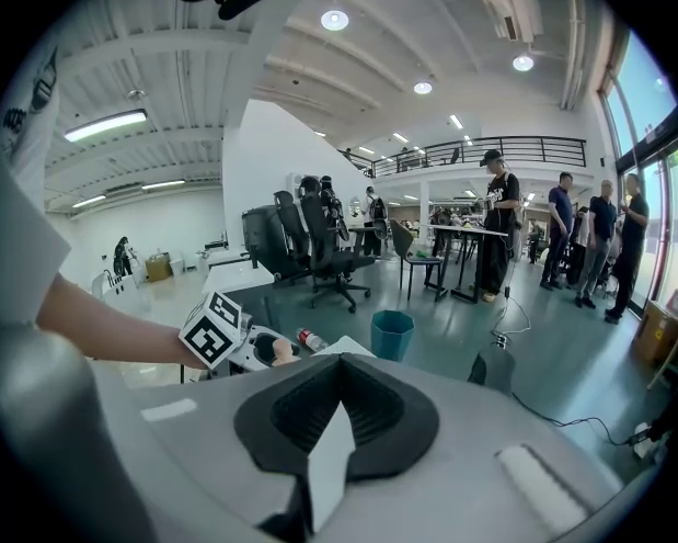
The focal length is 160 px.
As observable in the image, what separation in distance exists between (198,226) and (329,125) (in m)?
6.55

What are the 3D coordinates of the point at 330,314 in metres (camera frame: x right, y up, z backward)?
(-0.079, -0.383, -1.449)

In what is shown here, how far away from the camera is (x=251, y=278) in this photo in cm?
94.1

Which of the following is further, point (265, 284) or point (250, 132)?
point (250, 132)

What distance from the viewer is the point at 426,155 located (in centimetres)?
470.7

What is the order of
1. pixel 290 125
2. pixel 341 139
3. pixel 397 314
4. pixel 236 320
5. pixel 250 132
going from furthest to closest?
pixel 341 139 > pixel 290 125 > pixel 250 132 > pixel 397 314 > pixel 236 320

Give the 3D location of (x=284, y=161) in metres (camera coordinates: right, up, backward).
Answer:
(-1.094, 2.182, -2.870)

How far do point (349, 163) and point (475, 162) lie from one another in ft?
12.06

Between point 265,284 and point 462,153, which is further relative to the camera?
point 462,153

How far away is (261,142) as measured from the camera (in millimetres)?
2471

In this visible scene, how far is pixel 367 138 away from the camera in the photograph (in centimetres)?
603.0

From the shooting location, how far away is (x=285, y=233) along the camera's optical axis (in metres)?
2.20

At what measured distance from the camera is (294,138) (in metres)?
2.92

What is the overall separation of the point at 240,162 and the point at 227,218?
0.97 meters

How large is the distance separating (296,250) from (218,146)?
3.14 meters

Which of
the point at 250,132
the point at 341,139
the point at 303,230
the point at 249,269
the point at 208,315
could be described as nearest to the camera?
the point at 208,315

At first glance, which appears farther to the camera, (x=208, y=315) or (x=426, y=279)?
(x=426, y=279)

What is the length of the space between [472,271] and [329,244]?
8.810ft

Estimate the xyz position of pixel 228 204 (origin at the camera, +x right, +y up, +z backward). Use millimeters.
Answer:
(-1663, 1007, -2132)

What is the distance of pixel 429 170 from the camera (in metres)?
4.53

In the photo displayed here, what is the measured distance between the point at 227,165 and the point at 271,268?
1738 mm

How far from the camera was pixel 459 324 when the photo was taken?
1.15 meters

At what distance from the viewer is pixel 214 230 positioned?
4251 mm
